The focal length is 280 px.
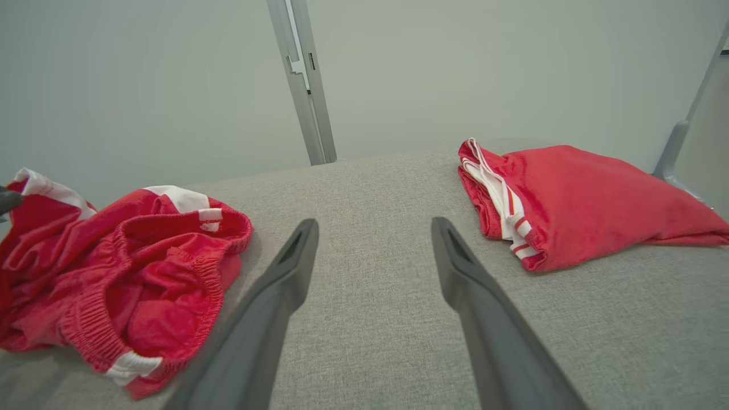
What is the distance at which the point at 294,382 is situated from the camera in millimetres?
177

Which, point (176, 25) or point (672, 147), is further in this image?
point (672, 147)

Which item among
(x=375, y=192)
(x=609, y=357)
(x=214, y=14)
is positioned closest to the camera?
(x=609, y=357)

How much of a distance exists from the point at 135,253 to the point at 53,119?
0.789m

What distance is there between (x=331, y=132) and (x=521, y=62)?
0.486 metres

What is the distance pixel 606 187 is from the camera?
25.9cm

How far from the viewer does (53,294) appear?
0.205 m

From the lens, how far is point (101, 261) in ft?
0.714

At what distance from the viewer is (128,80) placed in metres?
0.632

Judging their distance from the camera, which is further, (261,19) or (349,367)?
(261,19)

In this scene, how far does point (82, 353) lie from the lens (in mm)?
153

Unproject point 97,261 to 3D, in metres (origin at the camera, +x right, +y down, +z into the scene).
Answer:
(-0.216, 0.046, 0.219)

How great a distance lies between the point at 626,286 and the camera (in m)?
0.203

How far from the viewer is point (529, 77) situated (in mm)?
667

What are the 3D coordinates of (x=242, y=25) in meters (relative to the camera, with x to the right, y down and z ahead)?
(-0.259, -0.381, 0.589)

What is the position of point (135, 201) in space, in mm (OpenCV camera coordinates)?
(-206, -2, 248)

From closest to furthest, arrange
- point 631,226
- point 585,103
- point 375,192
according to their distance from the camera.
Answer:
point 631,226
point 375,192
point 585,103

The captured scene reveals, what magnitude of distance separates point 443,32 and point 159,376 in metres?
0.725

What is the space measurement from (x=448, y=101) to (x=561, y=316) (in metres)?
0.608

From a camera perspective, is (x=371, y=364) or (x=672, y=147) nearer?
(x=371, y=364)

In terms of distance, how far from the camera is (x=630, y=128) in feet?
2.425

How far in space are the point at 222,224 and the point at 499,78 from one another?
68.9 centimetres

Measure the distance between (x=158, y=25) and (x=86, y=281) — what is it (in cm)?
62.2
